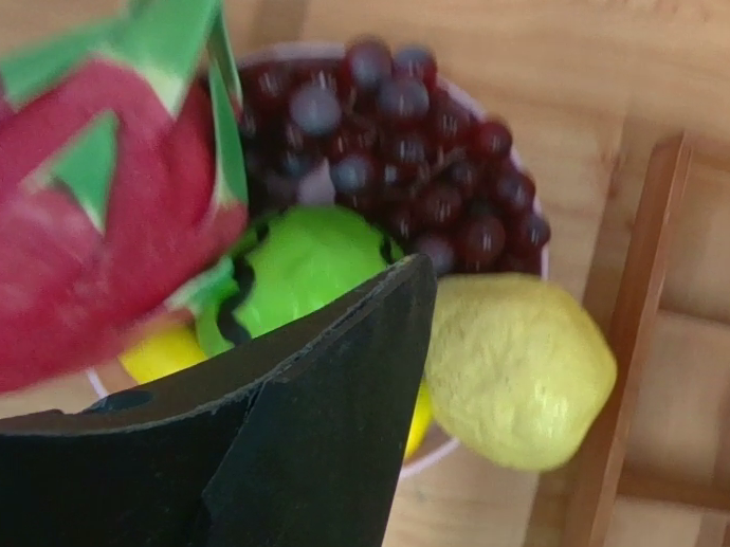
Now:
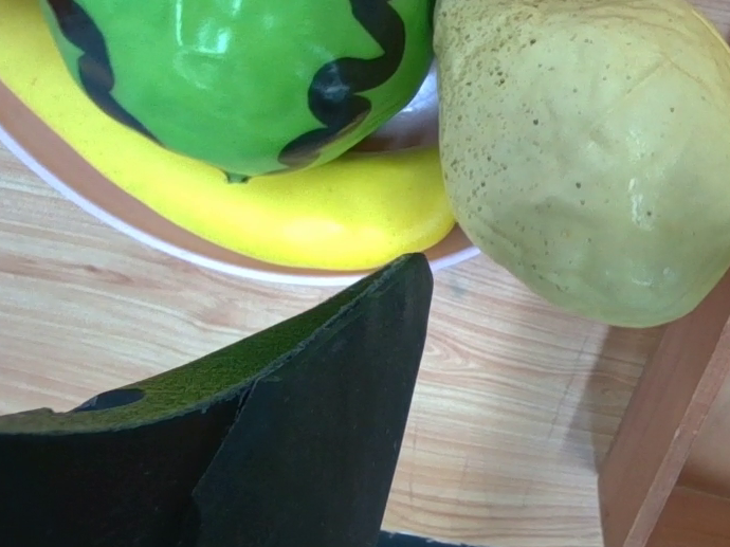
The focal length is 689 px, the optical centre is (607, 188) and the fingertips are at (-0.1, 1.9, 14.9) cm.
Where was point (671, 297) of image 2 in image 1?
[562, 440]
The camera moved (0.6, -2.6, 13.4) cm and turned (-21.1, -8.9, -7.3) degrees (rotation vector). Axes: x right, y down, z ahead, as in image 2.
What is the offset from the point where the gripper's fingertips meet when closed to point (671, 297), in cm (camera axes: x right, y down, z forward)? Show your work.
In image 1: (562, 440)
Lens distortion: small
With the camera's turn undone = (562, 440) rotated by (21.1, 8.9, 7.3) degrees = (656, 175)
Parallax in y = 175 − 297 = -122 px
Pixels from centre = 175 − 188 = -13 px
Depth = (focal length × move down − pixels from centre × move ahead) ÷ parallax = (689 × (-2.6) − (-13) × 13.4) ÷ (-122) = (-1791.4 − (-174.2)) ÷ (-122) = -1617.2 ÷ (-122) = 13.3 cm
Right of the camera = (x − centre x) × depth ÷ focal length = (671 − 607) × 13.3 ÷ 689 = 1.2 cm
Down from the camera = (y − centre y) × depth ÷ focal length = (297 − 188) × 13.3 ÷ 689 = 2.1 cm
Offset = (right, down, depth) − fingertips = (1.2, 2.1, 13.3) − (-0.1, 1.9, 14.9) = (1.3, 0.2, -1.6) cm
Between the fingers? maybe
